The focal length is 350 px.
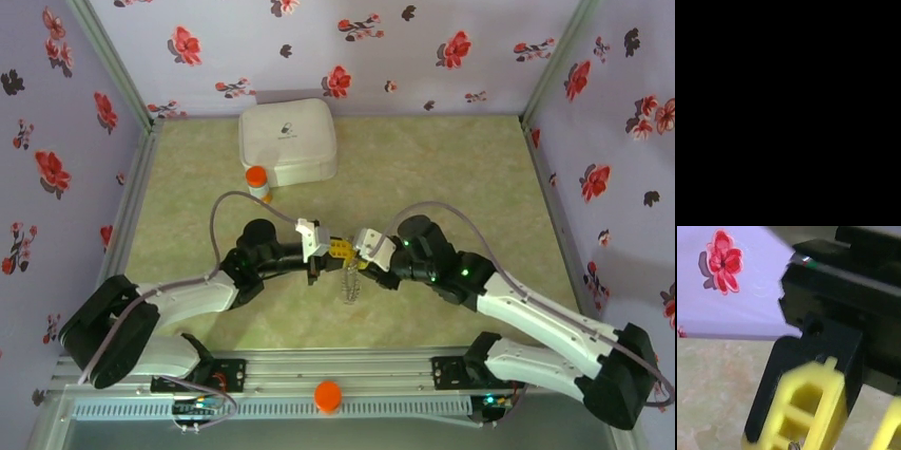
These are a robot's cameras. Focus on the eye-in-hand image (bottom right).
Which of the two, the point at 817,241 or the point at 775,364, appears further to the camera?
the point at 775,364

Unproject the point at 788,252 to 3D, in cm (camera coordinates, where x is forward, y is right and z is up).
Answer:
(65.4, -0.1, 15.5)

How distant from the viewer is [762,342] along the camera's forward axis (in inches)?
26.11

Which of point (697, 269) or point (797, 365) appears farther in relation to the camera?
point (697, 269)

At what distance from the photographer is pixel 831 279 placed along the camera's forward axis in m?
0.116

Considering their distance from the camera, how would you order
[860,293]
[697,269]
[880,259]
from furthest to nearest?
[697,269]
[860,293]
[880,259]

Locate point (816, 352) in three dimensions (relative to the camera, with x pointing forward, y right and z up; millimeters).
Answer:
(113, 9, -5)

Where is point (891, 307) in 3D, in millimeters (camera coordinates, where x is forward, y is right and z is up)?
(108, 32, 9)

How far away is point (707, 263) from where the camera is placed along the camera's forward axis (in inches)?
26.86

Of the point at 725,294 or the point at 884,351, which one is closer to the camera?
the point at 884,351

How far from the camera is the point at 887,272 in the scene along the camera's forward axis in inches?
3.33

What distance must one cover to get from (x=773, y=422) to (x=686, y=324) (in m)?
0.668

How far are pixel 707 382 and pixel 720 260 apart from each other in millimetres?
259

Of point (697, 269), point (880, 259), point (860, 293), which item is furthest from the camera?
point (697, 269)

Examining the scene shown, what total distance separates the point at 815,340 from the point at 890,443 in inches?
1.58

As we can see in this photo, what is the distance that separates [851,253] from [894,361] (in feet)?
0.194

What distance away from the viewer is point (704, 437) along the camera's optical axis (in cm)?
41.7

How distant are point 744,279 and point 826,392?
0.599m

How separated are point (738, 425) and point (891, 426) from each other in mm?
359

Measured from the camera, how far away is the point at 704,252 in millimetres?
676

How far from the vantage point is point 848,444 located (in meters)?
0.399

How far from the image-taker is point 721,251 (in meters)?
0.669

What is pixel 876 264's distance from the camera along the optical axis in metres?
0.083
